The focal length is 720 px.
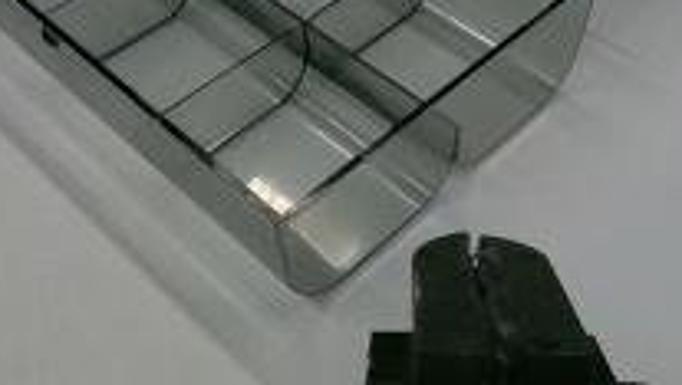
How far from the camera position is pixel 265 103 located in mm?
235

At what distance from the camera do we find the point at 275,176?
21.7 cm

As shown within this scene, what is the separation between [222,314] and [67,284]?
0.044m

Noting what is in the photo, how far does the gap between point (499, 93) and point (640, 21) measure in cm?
9.1

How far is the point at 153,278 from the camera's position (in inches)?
7.90

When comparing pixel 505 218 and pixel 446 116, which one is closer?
pixel 446 116

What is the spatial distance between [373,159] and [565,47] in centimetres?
8.4

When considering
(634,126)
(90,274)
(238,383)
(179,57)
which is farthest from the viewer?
(179,57)

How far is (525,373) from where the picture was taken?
0.241ft

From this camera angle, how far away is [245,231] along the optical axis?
18.0 centimetres

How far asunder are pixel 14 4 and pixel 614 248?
179mm

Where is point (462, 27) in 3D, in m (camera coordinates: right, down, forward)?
(0.043, -0.057, 0.253)

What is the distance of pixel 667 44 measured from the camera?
0.805 ft

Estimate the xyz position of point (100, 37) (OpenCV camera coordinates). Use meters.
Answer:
(-0.078, -0.050, 0.248)

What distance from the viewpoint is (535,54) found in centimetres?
20.0

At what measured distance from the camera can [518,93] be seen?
0.209m

